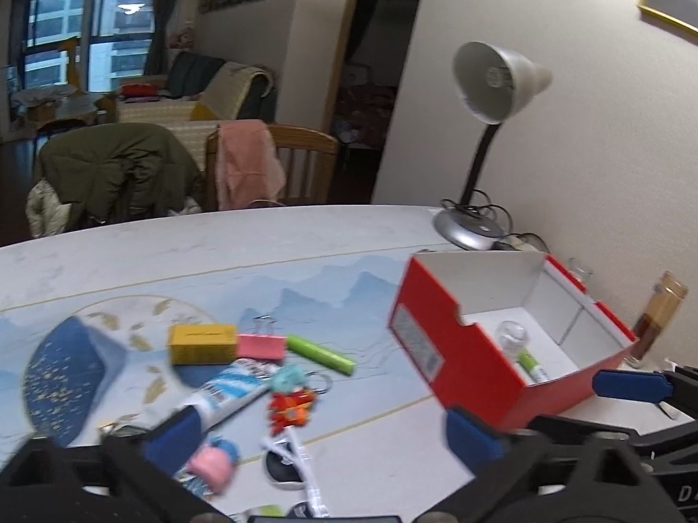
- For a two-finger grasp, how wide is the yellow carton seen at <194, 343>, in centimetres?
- 4.2 cm
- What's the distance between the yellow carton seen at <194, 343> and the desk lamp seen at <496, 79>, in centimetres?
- 60.3 cm
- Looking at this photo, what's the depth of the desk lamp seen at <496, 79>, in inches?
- 19.9 in
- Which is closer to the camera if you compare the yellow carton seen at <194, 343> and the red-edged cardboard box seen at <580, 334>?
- the yellow carton
